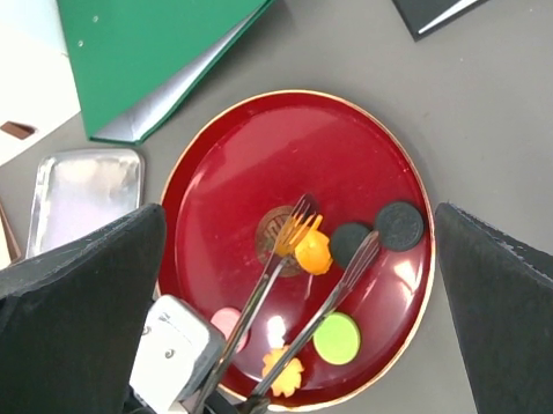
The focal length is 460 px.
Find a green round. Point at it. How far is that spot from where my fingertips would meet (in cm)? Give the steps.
Where the fingertips would meet: at (298, 213), depth ≈ 14.9 cm
Green round: at (337, 339), depth ≈ 41.2 cm
Ahead = object depth - fingertip depth = 41.2 - 14.9 = 26.3 cm
Right of the fingertips ≈ 2.9 cm
Down from the fingertips ≈ 15.1 cm
Straight-line distance = sqrt(ahead^2 + right^2 + down^2) = sqrt(26.3^2 + 2.9^2 + 15.1^2) = 30.5 cm
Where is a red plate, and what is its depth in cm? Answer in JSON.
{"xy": [278, 147], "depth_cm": 48.0}
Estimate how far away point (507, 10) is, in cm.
41.2
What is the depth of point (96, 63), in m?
0.52
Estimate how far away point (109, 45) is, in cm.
51.0
